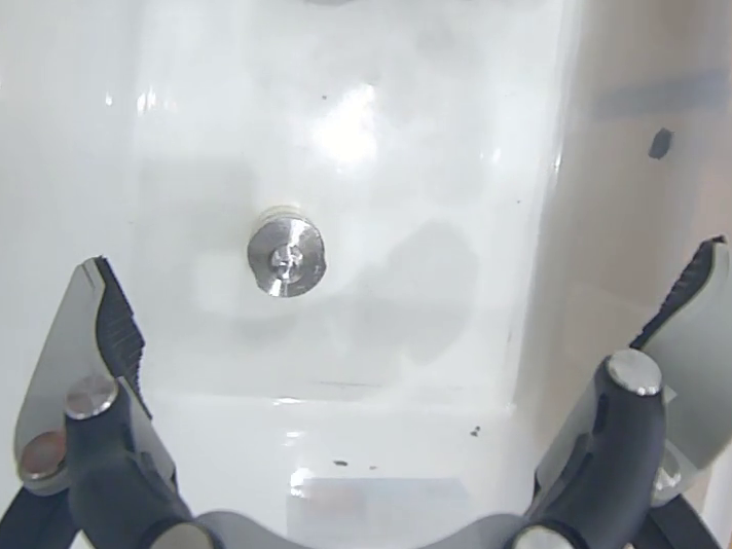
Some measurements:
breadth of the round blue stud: no round blue stud in view
